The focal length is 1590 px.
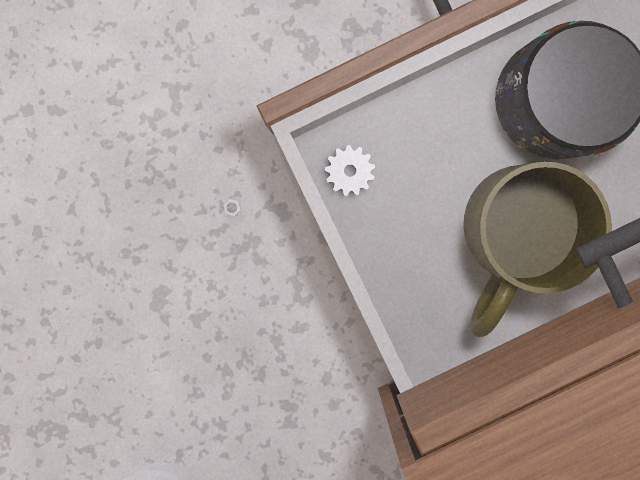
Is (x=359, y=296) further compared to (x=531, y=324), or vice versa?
(x=531, y=324)

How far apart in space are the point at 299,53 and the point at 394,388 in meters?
0.22

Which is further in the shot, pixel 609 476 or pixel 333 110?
pixel 333 110

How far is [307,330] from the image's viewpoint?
39.41 inches

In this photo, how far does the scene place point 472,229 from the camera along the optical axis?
0.93 m

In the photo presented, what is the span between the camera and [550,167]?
886mm

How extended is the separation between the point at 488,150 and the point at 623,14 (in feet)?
0.39

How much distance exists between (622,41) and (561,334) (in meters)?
0.18

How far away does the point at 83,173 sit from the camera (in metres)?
1.00

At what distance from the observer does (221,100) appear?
3.270 ft

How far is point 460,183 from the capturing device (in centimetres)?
98.8

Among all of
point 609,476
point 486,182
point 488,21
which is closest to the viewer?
point 609,476

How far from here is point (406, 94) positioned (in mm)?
987

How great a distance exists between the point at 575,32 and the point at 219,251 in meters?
0.27

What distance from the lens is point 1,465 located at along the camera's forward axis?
100.4cm

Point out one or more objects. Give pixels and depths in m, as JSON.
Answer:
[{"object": "gear", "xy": [350, 160], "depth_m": 0.973}]

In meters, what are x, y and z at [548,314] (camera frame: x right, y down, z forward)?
(0.142, 0.046, 0.991)

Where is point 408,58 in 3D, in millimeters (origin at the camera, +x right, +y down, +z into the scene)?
(49, -100, 878)
